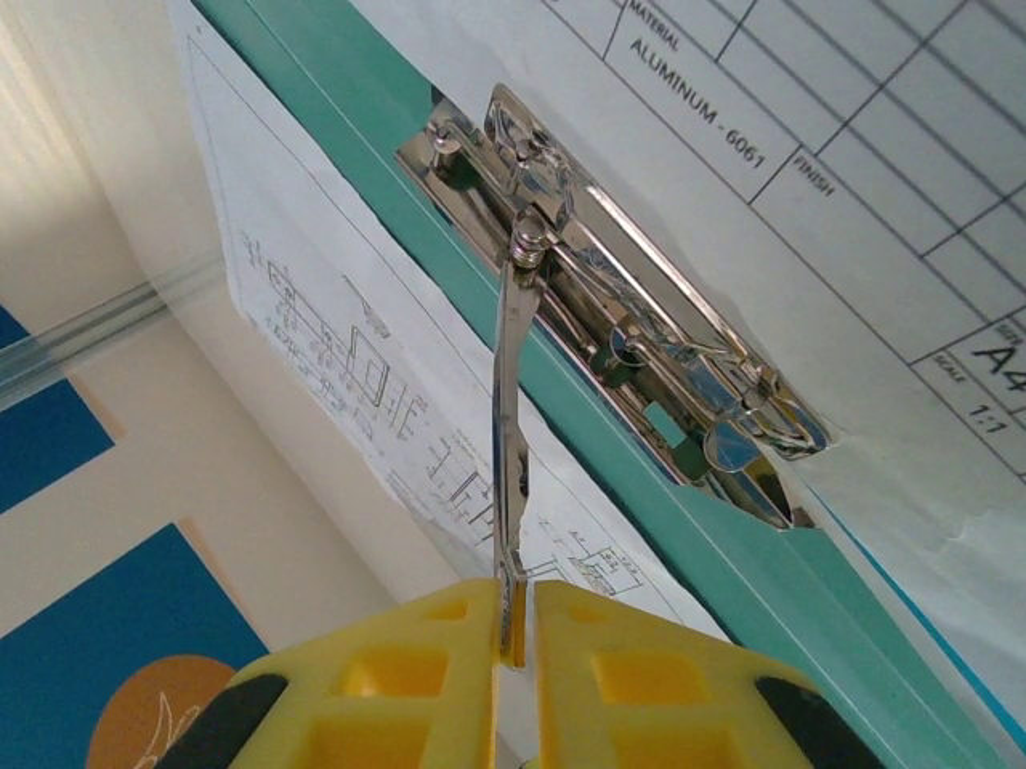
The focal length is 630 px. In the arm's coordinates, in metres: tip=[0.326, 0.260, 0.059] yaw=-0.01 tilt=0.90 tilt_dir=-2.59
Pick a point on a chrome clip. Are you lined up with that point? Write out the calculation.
Chrome clip: at (642, 345)
Where the gripper would land if lowered vertically: (704, 436)
Error right in the image ≈ -0.016 m
Error up in the image ≈ 0.011 m
Image right, in the arm's axes = (cos(yaw), sin(yaw)) = (cos(-0.01), sin(-0.01)) = (1.000, -0.010)
Image up, in the arm's axes = (-sin(yaw), cos(yaw)) = (0.010, 1.000)
Move = error right · image right + error up · image up = -0.016 · (1.000, -0.010) + 0.011 · (0.010, 1.000) = (-0.016, 0.011) m
Target = tip + move = (0.326, 0.260) + (-0.016, 0.011) = (0.310, 0.271) m
Length of the move = √((-0.016)² + 0.011²) = 0.019 m
Lined up (within 0.02 m)? 0.019 < 0.02, so yes
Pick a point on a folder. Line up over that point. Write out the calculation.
Folder: at (690, 537)
Where the gripper would land if lowered vertically: (704, 436)
Error right in the image ≈ 0.005 m, after correcting for the viewing angle (in raw pixels, the point is left of the landing spot)
Error up in the image ≈ -0.035 m
Image right, in the arm's axes = (cos(yaw), sin(yaw)) = (cos(-0.01), sin(-0.01)) = (1.000, -0.010)
Image up, in the arm's axes = (-sin(yaw), cos(yaw)) = (0.010, 1.000)
Move = error right · image right + error up · image up = 0.005 · (1.000, -0.010) + (-0.035) · (0.010, 1.000) = (0.005, -0.035) m
Target = tip + move = (0.326, 0.260) + (0.005, -0.035) = (0.331, 0.225) m
Length of the move = √(0.005² + (-0.035)²) = 0.035 m
Already lined up (within 0.02 m)? 0.035 ≥ 0.02, so no
